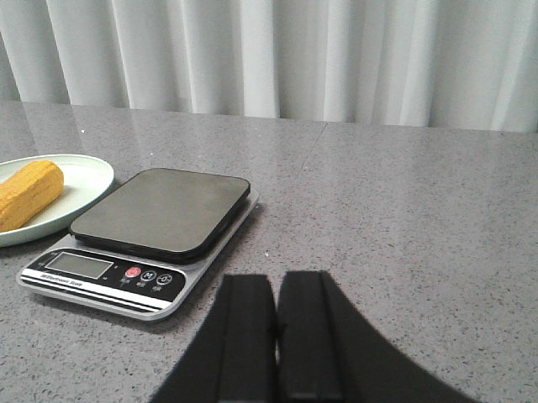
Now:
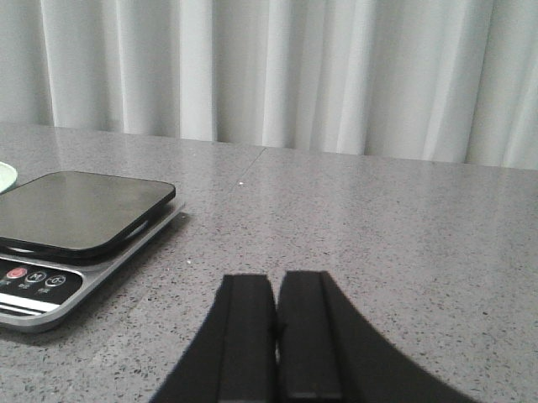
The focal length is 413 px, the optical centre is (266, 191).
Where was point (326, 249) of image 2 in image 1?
[391, 241]
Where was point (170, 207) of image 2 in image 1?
[247, 202]
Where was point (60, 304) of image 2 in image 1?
[172, 302]
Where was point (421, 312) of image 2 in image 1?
[482, 308]
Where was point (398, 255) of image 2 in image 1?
[461, 246]
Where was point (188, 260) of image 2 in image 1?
[266, 253]
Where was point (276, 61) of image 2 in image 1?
[337, 36]
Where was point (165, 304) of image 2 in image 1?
hidden
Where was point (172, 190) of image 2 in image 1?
[248, 186]
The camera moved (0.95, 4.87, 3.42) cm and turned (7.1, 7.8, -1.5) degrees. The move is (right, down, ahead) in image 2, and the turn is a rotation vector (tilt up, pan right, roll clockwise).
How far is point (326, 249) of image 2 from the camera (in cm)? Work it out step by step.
Same point in image 1: (391, 241)
Lens distortion: small
Without the rotation = (391, 241) rotated by (-7.1, -7.8, 1.5) degrees = (332, 294)
Shift in y = 294 - 249 = 45 px
Pixels from centre = 294 - 191 = 103 px
Depth = (focal length * move down - pixels from centre * move ahead) / shift = (413 * 4.87 - 103 * 3.42) / 45 = (2011.31 - 352.26) / 45 = 1659.05 / 45 = 36.9 cm
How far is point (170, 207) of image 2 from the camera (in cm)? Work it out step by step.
Same point in image 1: (247, 202)
Lens distortion: small
Without the rotation = (247, 202) rotated by (-7.1, -7.8, 1.5) degrees = (188, 253)
Shift in y = 253 - 207 = 46 px
Pixels from centre = 253 - 191 = 62 px
Depth = (focal length * move down - pixels from centre * move ahead) / shift = (413 * 4.87 - 62 * 3.42) / 46 = (2011.31 - 212.04) / 46 = 1799.27 / 46 = 39.1 cm
